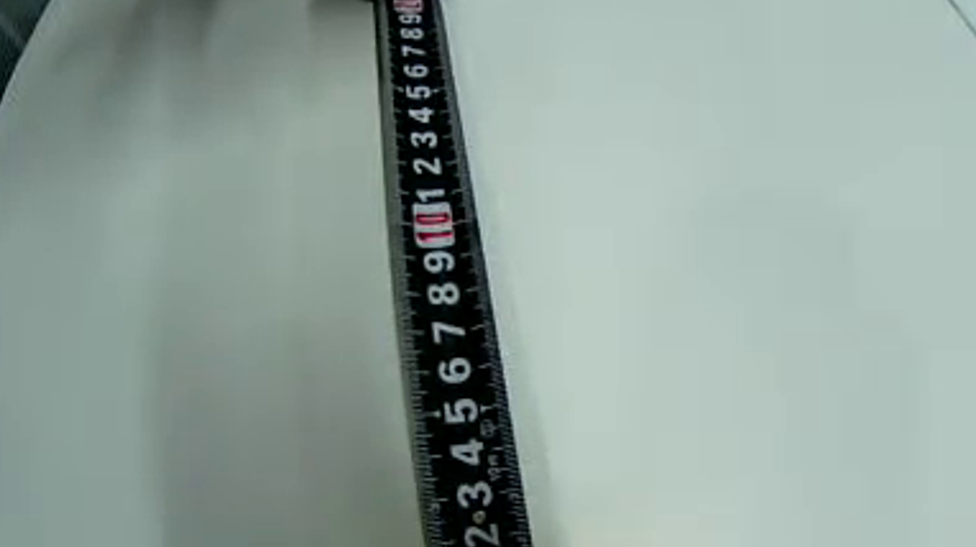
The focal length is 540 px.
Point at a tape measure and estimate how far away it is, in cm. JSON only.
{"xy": [473, 507], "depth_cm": 11.1}
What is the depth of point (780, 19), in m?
0.178
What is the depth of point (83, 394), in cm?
14.3
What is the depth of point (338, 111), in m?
0.168
